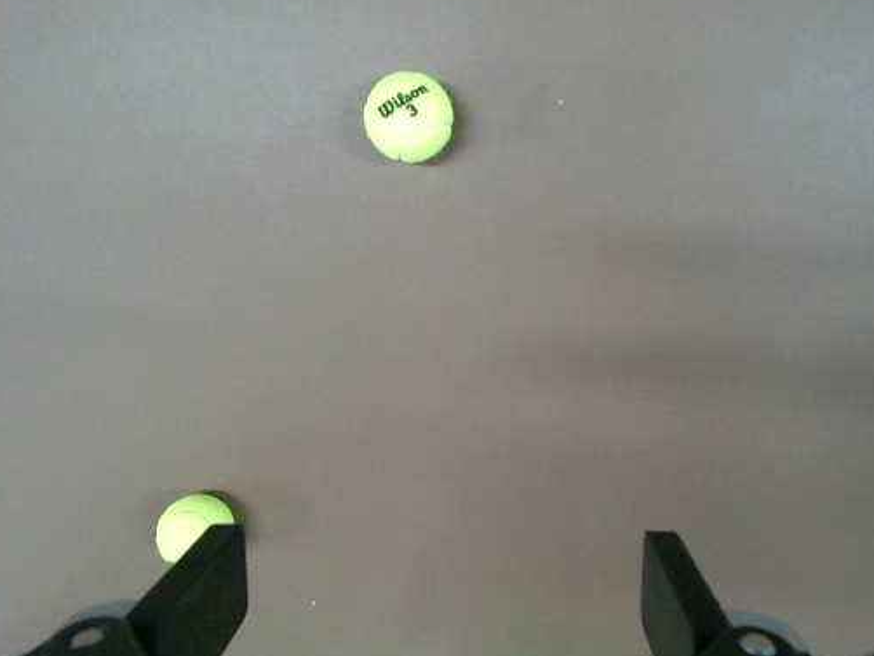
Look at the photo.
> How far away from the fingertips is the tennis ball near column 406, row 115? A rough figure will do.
0.41 m.
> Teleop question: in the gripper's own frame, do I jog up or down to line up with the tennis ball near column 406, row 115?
Up.
